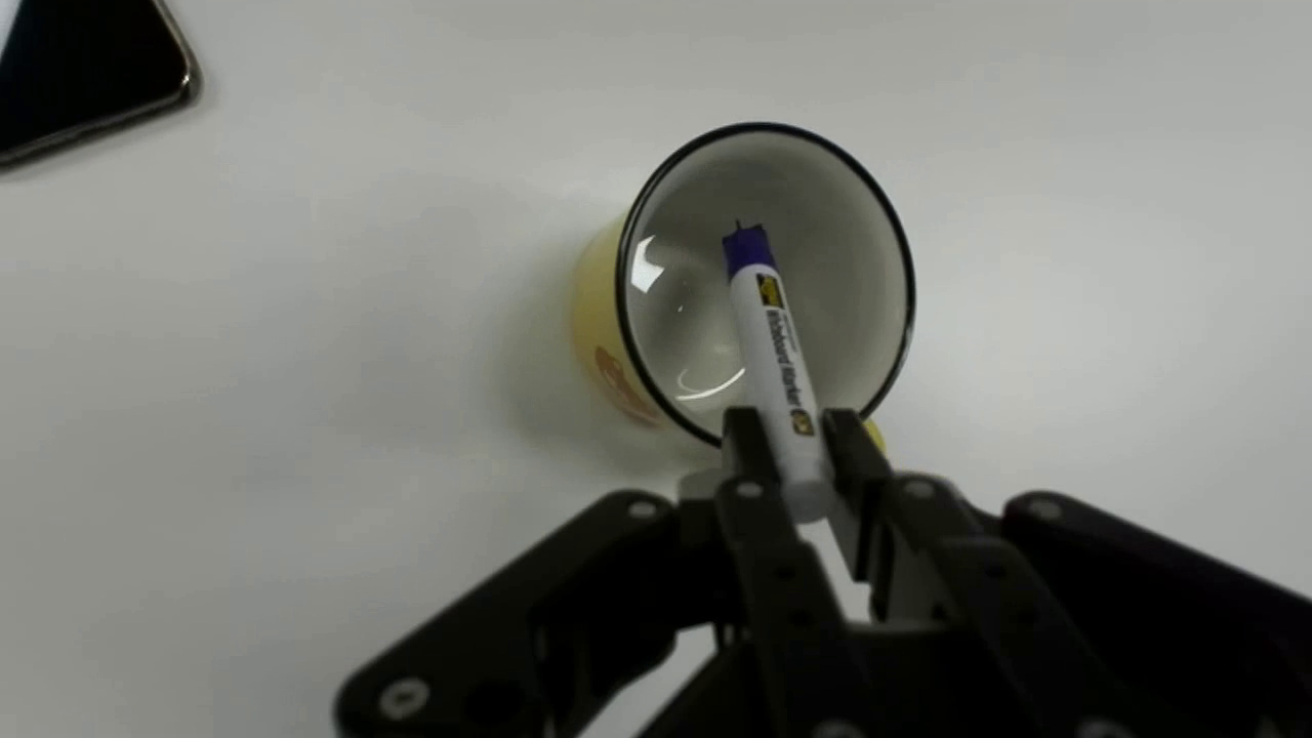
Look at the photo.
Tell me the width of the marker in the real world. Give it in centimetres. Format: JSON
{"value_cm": 1.4}
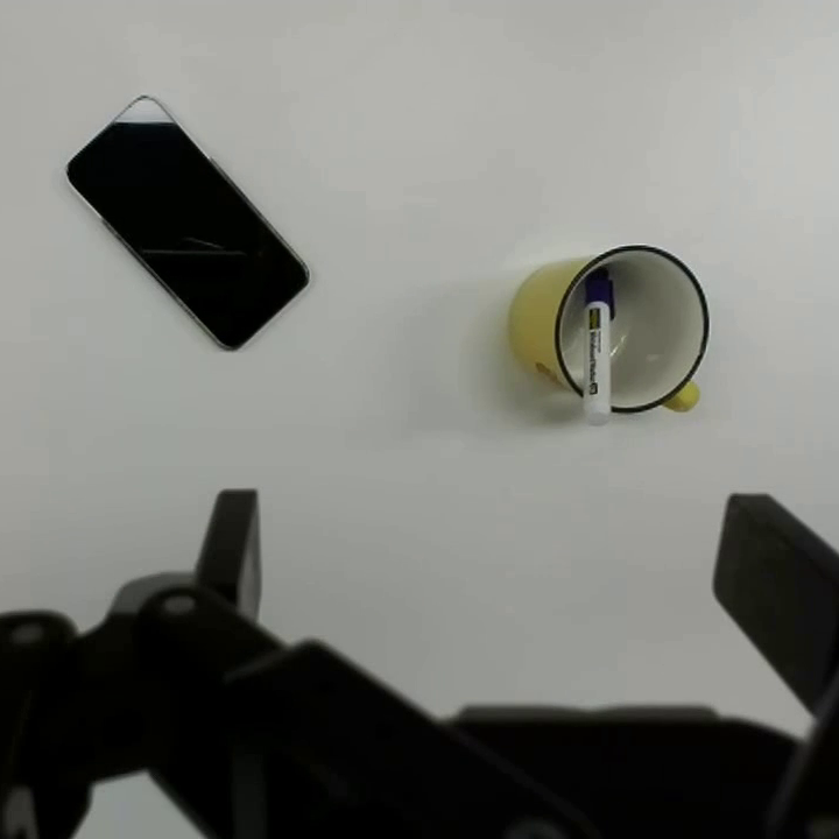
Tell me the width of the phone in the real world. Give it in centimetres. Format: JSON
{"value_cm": 7.3}
